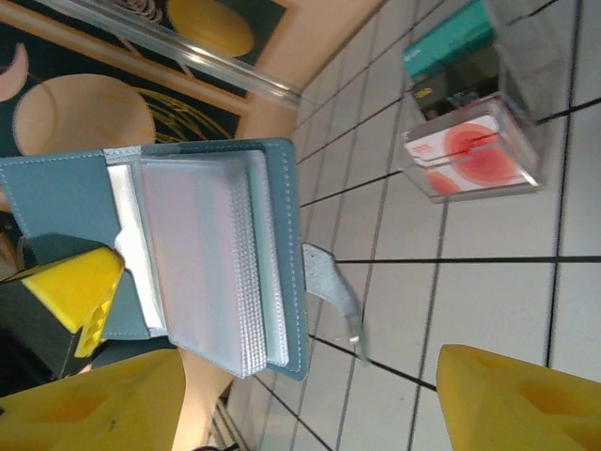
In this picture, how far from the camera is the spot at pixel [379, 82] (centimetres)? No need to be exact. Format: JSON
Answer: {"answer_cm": 51}
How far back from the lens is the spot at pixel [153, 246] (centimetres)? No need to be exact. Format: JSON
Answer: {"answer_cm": 18}
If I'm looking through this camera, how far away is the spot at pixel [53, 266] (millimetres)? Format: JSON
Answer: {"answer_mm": 179}
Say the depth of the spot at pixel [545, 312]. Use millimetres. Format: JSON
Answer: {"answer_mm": 221}
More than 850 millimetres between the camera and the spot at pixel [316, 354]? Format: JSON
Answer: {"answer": false}
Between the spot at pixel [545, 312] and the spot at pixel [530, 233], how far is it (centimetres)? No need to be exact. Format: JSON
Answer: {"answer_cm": 5}
